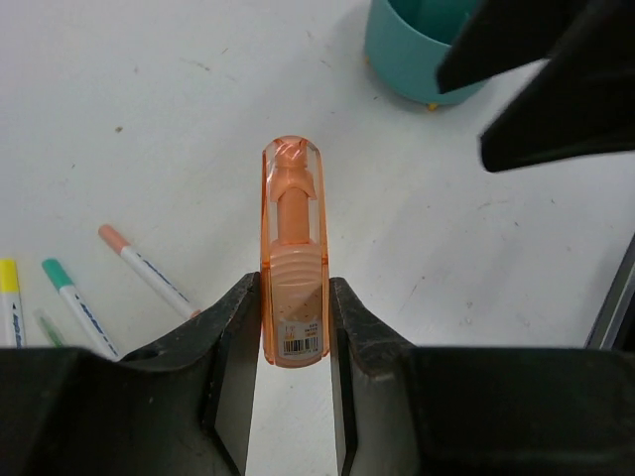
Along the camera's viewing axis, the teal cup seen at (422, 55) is 35cm out.
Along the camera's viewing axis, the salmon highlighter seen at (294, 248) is 14cm out.
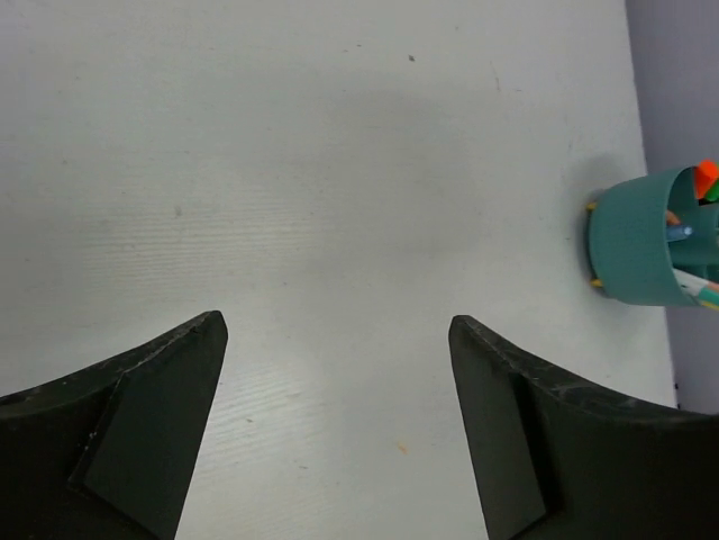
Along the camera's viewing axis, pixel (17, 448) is 6cm out.
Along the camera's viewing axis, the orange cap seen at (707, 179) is 45cm out.
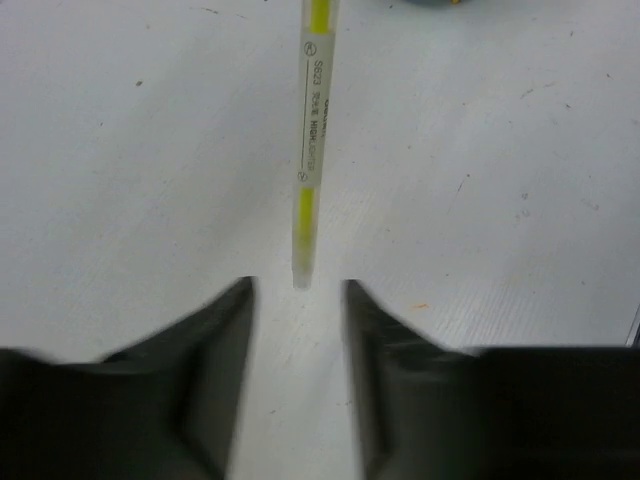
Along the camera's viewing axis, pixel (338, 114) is 36cm out.
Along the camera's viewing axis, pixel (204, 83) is 39cm out.
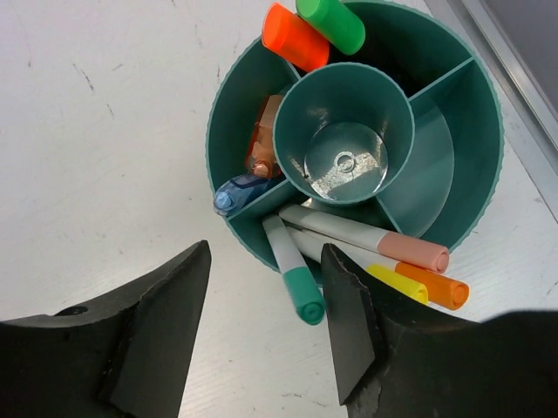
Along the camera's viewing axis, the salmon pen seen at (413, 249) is 15cm out.
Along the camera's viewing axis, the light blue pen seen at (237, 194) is 17cm out.
